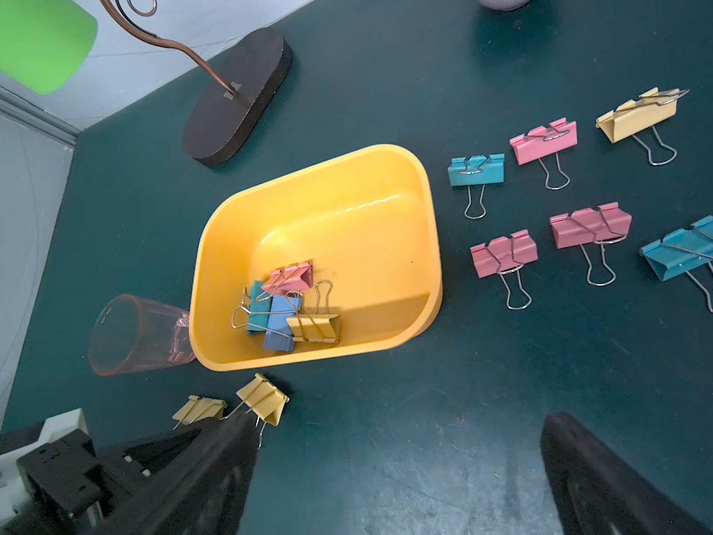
Operator: Were the teal binder clip at 477,170 swapped with the blue clip at 281,342, would the teal binder clip at 477,170 move toward the right side of the frame?
Robot: no
Operator: Could the gripper sweep through the whole right half of the photo and hit the teal binder clip at 477,170?
Robot: yes
Operator: For someone facing the camera, would it be right to tell them the yellow binder clip at 641,114 is on their left compared to the blue clip at 281,342?
Robot: yes
